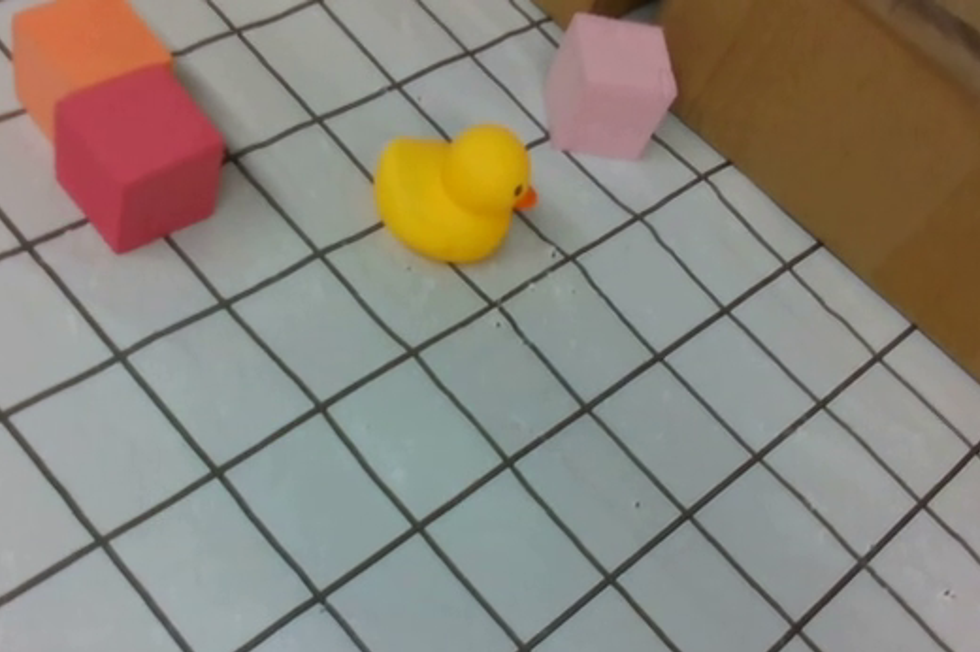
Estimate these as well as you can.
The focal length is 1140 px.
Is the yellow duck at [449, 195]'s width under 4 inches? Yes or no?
Yes.

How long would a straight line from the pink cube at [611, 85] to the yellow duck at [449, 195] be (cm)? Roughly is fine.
Approximately 8 centimetres.

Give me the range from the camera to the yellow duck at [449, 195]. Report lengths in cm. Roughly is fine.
Approximately 38 centimetres.

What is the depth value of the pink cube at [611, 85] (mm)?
Approximately 410 millimetres.

